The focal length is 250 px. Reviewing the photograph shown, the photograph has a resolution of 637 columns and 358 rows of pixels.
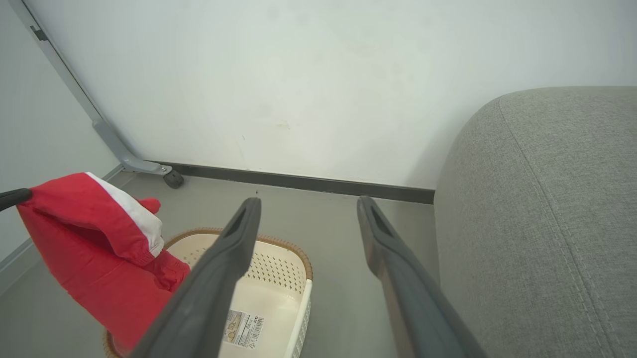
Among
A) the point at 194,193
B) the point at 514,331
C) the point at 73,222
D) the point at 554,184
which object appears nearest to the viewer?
the point at 514,331

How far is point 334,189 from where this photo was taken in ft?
2.24

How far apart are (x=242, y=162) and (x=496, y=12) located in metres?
0.65

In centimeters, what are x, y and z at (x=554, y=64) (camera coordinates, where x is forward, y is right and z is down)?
(35.1, 36.0, -20.6)

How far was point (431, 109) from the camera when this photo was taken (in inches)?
18.16

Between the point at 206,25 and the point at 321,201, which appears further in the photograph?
the point at 321,201

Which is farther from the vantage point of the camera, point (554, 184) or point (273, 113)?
point (273, 113)

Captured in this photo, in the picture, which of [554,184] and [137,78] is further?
[137,78]

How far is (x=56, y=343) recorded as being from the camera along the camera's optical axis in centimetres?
48.8

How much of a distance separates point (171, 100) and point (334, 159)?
46.1cm

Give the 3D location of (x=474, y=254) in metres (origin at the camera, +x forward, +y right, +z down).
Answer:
(0.268, 0.172, 0.062)

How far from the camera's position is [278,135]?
0.62 metres

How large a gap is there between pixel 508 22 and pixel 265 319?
0.64 m

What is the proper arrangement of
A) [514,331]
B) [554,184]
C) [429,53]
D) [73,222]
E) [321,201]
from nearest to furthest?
[514,331] → [554,184] → [73,222] → [429,53] → [321,201]

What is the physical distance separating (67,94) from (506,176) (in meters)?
1.04

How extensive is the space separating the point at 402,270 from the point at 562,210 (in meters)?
0.21

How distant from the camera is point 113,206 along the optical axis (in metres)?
0.26

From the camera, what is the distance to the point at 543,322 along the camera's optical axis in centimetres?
16.1

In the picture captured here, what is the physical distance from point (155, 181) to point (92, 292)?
0.70m

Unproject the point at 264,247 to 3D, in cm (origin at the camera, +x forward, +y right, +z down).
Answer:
(44.5, -10.1, 8.9)

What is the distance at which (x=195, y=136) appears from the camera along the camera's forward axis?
706 mm

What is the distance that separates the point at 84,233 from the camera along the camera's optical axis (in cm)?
25.2

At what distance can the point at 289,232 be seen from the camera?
0.62 metres
